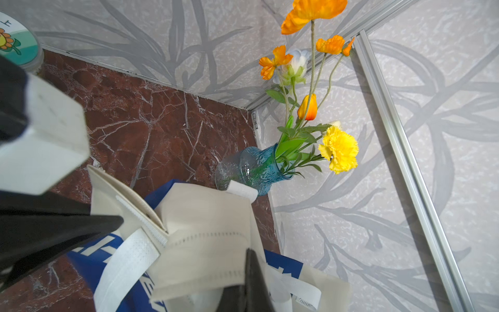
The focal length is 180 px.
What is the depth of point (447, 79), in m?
0.365
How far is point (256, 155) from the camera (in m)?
0.429
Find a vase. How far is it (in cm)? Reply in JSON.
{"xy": [250, 167], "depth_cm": 42.3}
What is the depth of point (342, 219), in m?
0.501
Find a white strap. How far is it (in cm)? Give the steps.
Pixel: (136, 254)
Opposite edges: (108, 262), (135, 283)
Apparent size = sqrt((135 - 108)^2 + (283 - 262)^2) = 34 px
Actual size ≈ 2.5 cm
Depth = focal length * actual size / apparent size = 180 * 2.5 / 34 = 13.2 cm
